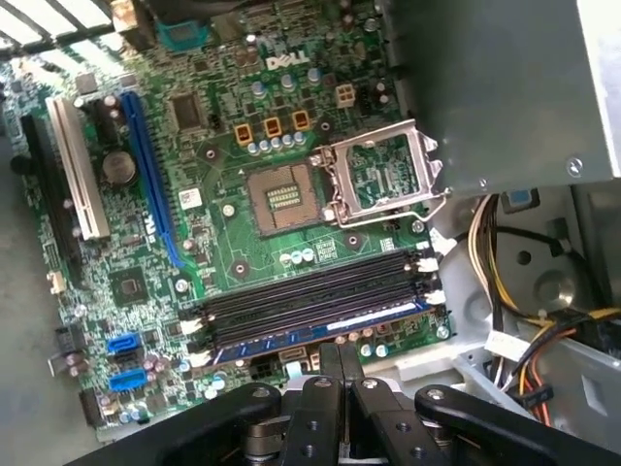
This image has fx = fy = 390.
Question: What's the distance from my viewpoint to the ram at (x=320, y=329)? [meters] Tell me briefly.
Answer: About 0.226 m.

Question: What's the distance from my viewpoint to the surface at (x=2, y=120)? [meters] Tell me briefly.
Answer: About 0.236 m.

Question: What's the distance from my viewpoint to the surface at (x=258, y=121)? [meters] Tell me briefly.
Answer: About 0.242 m.

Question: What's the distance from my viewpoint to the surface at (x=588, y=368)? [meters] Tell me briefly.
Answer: About 0.197 m.

